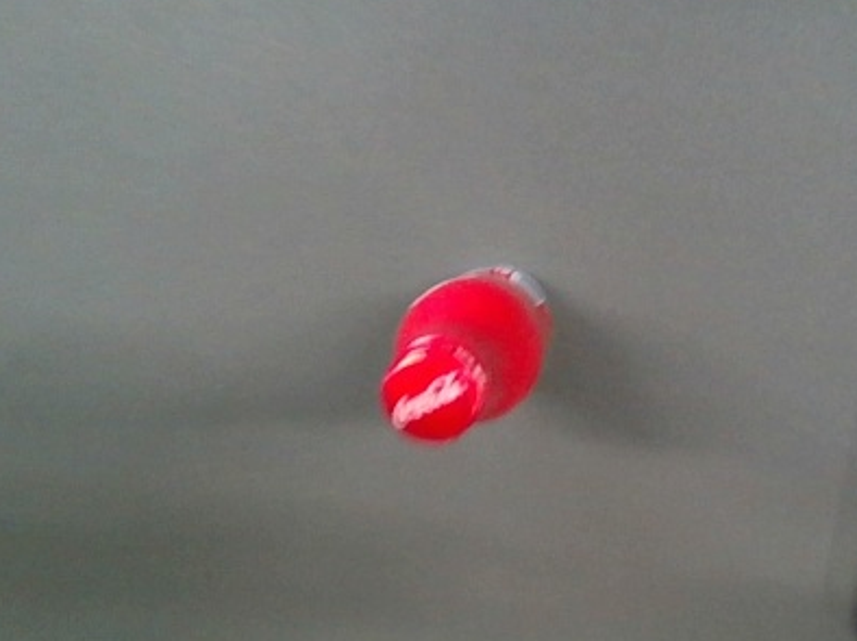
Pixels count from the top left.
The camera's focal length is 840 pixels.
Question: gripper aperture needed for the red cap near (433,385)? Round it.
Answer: about 3 cm

